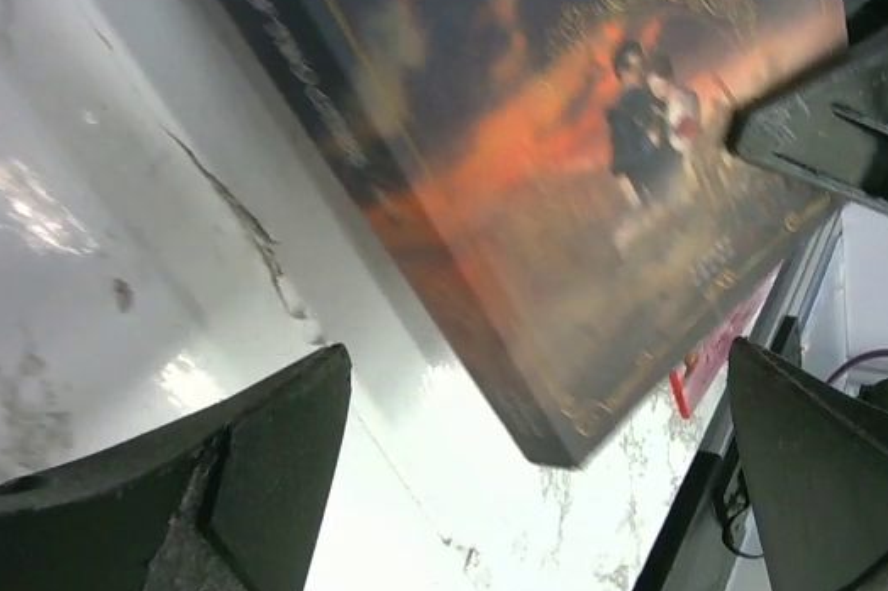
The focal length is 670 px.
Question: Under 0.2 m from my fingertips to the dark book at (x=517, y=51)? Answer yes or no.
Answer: Yes.

